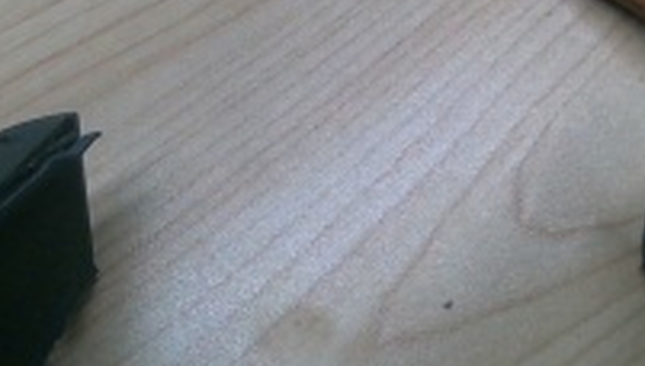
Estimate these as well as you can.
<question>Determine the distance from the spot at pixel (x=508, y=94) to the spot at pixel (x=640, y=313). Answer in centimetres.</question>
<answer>approx 3.8 centimetres</answer>
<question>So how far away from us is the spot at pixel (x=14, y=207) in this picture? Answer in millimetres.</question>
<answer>Depth: 70 millimetres.</answer>
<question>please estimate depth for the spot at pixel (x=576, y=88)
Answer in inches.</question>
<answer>I'd say 4.6 inches.</answer>
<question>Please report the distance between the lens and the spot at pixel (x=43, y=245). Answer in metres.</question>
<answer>0.076 metres from the camera.</answer>
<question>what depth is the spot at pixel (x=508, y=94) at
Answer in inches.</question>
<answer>Around 4.5 inches.</answer>
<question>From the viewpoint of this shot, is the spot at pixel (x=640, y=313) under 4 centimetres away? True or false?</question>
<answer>false</answer>
